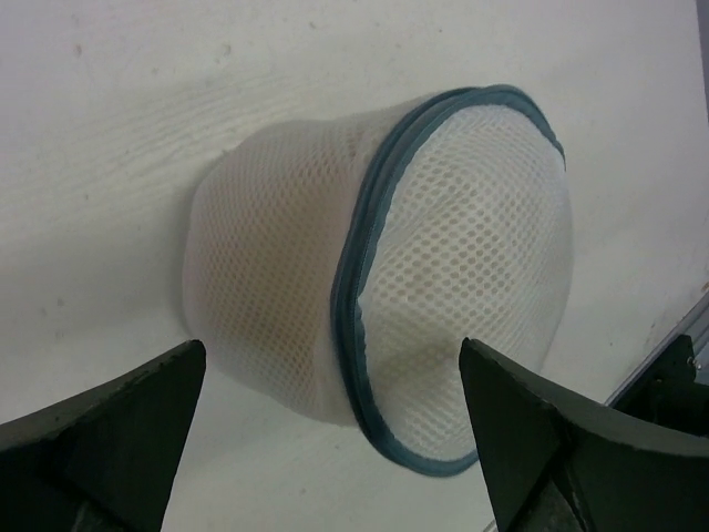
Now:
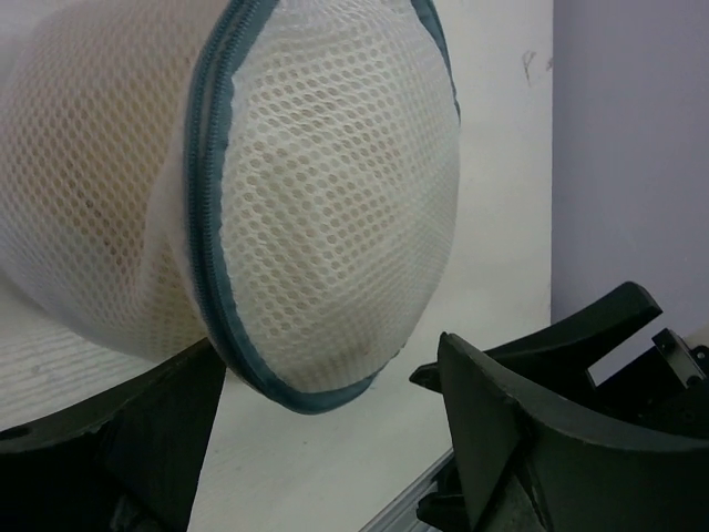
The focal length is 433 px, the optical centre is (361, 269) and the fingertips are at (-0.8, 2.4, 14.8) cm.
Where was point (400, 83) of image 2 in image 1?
[494, 212]
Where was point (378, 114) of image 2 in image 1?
[478, 250]
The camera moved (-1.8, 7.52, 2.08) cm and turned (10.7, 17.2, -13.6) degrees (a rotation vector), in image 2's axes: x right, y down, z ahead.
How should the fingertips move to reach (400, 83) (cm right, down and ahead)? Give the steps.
Same point in image 1: (494, 212)
Lens distortion: small
Corrected for the turn = (494, 212) rotated by (-10.7, -17.2, 13.6) degrees = (360, 310)
Disparity in y = 310 - 83 = 227 px
Pixels from centre = 310 - 269 = 41 px
Depth = (focal length * move down - pixels from centre * move ahead) / disparity = (433 * 7.52 - 41 * 2.08) / 227 = (3256.16 - 85.28) / 227 = 3170.88 / 227 = 14.0 cm
Right of the camera = (x - centre x) * depth / focal length = (400 - 361) * 14.0 / 433 = 1.3 cm
Down from the camera = (y - centre y) * depth / focal length = (83 - 269) * 14.0 / 433 = -6.0 cm
From the fingertips = (right, down, depth) - fingertips = (1.3, -6.0, 14.0) - (-0.8, 2.4, 14.8) = (2.1, -8.4, -0.8) cm
Is that point where the fingertips would close? no
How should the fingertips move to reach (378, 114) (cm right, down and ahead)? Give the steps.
Same point in image 1: (478, 250)
Lens distortion: small
Corrected for the turn = (478, 250) rotated by (-10.7, -17.2, 13.6) degrees = (338, 343)
Disparity in y = 343 - 114 = 229 px
Pixels from centre = 343 - 269 = 74 px
Depth = (focal length * move down - pixels from centre * move ahead) / disparity = (433 * 7.52 - 74 * 2.08) / 229 = (3256.16 - 153.92) / 229 = 3102.24 / 229 = 13.5 cm
Right of the camera = (x - centre x) * depth / focal length = (378 - 361) * 13.5 / 433 = 0.5 cm
Down from the camera = (y - centre y) * depth / focal length = (114 - 269) * 13.5 / 433 = -4.8 cm
From the fingertips = (right, down, depth) - fingertips = (0.5, -4.8, 13.5) - (-0.8, 2.4, 14.8) = (1.3, -7.2, -1.3) cm
Is that point where the fingertips would close? no
